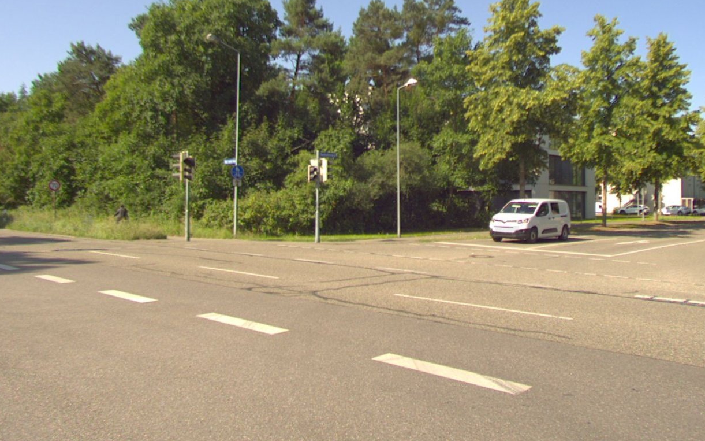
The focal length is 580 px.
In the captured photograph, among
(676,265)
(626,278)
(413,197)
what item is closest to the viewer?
(626,278)

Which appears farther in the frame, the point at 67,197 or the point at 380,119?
the point at 67,197

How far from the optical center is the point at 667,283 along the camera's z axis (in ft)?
38.7

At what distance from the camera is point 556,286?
1088 centimetres

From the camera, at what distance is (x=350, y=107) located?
50.6m

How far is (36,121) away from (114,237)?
3161cm

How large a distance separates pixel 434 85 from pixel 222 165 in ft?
43.3

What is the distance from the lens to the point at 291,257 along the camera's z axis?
16.9m

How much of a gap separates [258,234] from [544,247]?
12727 millimetres

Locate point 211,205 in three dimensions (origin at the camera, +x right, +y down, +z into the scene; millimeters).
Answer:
(-7330, -769, 30262)

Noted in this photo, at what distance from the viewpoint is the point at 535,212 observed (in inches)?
905

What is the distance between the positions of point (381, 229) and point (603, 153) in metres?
16.0

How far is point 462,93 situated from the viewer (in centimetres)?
3242

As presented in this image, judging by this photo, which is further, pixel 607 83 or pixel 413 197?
pixel 607 83

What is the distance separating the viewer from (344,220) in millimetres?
29518

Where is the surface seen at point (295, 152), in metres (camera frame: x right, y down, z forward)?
(-3.38, -4.01, 34.80)

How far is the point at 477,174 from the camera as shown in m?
32.4

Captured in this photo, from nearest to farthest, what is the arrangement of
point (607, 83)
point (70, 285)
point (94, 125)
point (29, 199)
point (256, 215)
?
1. point (70, 285)
2. point (256, 215)
3. point (607, 83)
4. point (94, 125)
5. point (29, 199)

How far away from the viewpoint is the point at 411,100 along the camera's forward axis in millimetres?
36632

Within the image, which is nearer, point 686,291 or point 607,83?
point 686,291

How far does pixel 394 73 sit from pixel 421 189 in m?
16.3

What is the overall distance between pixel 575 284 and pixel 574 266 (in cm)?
424

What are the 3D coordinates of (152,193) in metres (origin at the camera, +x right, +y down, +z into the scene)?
(-11.73, -1.53, 34.36)
